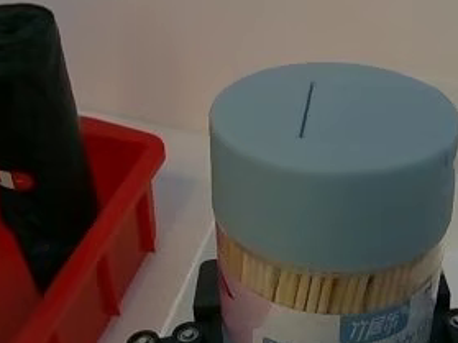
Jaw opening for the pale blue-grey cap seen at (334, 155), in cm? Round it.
Around 4 cm

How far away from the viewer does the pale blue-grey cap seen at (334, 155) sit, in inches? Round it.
Around 4 in

